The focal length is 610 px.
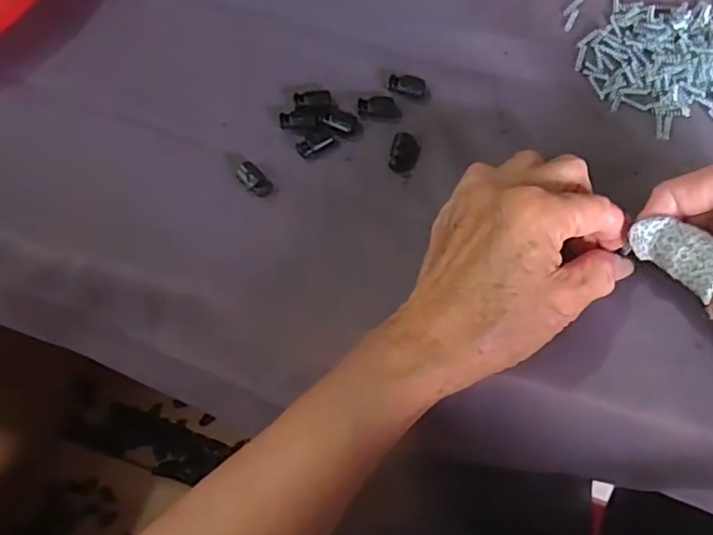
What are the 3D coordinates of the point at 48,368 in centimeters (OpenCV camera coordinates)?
(-37.2, 12.3, 75.9)

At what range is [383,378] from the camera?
252 millimetres

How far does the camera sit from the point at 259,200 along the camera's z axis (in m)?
0.332

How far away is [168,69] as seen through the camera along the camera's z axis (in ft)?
1.187

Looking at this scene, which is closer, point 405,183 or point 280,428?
point 280,428

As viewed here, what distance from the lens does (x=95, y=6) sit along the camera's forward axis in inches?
15.21

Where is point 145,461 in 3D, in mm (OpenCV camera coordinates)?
(-273, 251, 806)

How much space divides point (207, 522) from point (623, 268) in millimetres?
221

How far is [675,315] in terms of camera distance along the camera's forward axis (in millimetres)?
295

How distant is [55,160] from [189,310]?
4.72 inches

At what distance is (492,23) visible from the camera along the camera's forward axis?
1.167 feet

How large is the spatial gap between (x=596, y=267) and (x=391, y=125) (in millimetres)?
137

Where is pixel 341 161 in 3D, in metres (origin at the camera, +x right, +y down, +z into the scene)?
(-0.008, -0.058, 0.336)

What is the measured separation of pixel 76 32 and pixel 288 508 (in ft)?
1.024

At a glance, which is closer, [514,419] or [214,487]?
[214,487]

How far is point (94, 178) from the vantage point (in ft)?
1.144

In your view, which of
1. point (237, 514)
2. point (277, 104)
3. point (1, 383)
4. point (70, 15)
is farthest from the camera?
point (1, 383)

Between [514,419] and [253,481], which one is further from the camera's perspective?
[514,419]

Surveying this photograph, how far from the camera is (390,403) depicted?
0.816ft

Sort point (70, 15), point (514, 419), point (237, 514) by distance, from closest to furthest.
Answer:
point (237, 514), point (514, 419), point (70, 15)

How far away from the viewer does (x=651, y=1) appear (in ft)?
1.182

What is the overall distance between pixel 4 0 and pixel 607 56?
0.358m

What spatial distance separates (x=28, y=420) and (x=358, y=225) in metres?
0.606
